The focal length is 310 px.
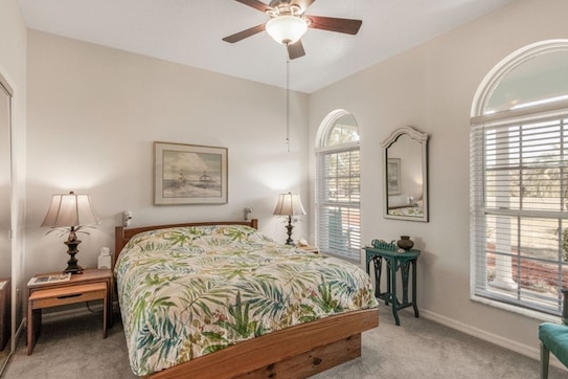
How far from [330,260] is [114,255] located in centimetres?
233

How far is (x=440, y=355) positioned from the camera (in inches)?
97.4

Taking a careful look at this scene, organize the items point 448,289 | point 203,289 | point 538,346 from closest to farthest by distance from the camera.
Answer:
point 203,289 < point 538,346 < point 448,289

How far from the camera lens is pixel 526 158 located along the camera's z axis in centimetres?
252

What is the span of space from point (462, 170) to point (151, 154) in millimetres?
3365

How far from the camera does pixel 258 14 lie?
9.09ft

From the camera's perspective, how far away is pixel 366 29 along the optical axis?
117 inches

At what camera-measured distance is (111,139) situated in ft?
11.6

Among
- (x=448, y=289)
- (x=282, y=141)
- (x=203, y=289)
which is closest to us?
(x=203, y=289)

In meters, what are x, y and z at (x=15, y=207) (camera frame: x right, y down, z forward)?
(-2.24, 0.15, 2.71)

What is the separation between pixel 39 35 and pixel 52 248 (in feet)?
6.97

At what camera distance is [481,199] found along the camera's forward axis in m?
2.82

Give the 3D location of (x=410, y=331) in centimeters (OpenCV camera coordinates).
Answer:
(120, 134, 292)

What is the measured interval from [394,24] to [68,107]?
132 inches

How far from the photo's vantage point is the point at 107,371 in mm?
2337

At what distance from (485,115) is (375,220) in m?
1.68

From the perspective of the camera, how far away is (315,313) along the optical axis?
221 centimetres

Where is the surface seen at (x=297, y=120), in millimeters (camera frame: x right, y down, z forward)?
(221, -1066, 4865)

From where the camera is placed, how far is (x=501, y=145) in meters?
2.68

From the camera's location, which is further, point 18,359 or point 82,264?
point 82,264

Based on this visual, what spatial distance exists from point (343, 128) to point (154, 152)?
255cm

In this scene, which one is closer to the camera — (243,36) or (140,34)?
(243,36)
